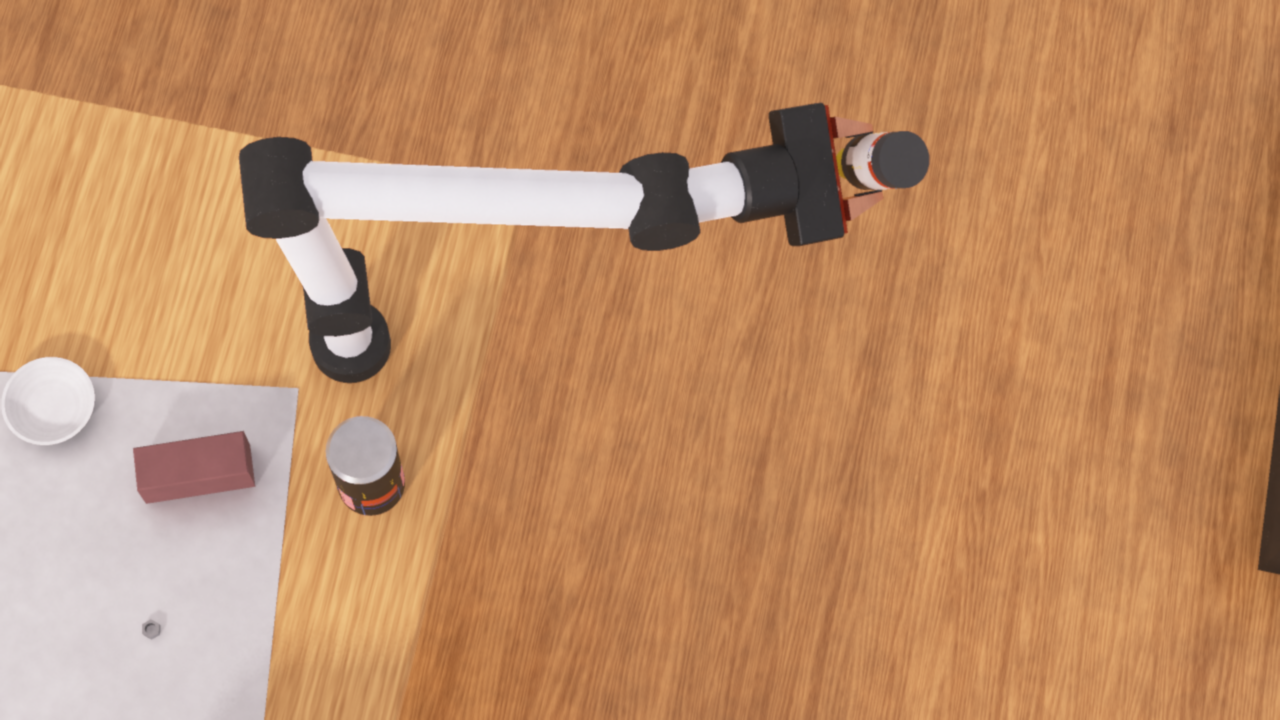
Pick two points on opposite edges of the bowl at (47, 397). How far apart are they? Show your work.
True span ≈ 8.7 cm
Edges: (47, 357), (47, 444)
Apparent span = 444 - 357 = 87 px
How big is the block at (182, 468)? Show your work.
True span ≈ 11.1 cm
Edges: (136, 476), (251, 458)
Apparent span = √((251 - 136)² + (476 - 458)²) = 116 px
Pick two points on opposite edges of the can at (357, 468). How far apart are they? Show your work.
True span ≈ 6.5 cm
Edges: (332, 475), (399, 457)
Apparent span = √((399 - 332)² + (475 - 457)²) = 69 px
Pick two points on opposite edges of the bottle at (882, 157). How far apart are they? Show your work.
True span ≈ 4.8 cm
Edges: (881, 133), (885, 188)
Apparent span = √((885 - 881)² + (188 - 133)²) = 55 px
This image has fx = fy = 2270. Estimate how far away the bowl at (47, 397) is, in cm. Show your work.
Depth = focal length · true span / apparent span = 2270 · 8.7 / 87 = 227.0 cm
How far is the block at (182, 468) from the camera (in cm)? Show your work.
Depth = focal length · true span / apparent span = 2270 · 11.1 / 116 = 217.2 cm
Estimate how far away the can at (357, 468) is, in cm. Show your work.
Depth = focal length · true span / apparent span = 2270 · 6.5 / 69 = 213.8 cm
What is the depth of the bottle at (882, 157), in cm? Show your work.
Depth = focal length · true span / apparent span = 2270 · 4.8 / 55 = 198.1 cm
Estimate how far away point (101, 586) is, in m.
2.195
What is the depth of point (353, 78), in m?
3.369
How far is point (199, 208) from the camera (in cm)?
232.8
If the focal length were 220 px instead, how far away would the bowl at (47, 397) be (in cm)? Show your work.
Depth = focal length · true span / apparent span = 220 · 8.7 / 87 = 22.0 cm
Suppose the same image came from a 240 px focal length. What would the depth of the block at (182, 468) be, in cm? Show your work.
Depth = focal length · true span / apparent span = 240 · 11.1 / 116 = 23.0 cm
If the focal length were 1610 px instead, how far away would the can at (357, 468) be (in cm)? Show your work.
Depth = focal length · true span / apparent span = 1610 · 6.5 / 69 = 151.7 cm
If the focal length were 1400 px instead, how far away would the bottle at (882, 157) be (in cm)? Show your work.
Depth = focal length · true span / apparent span = 1400 · 4.8 / 55 = 122.2 cm
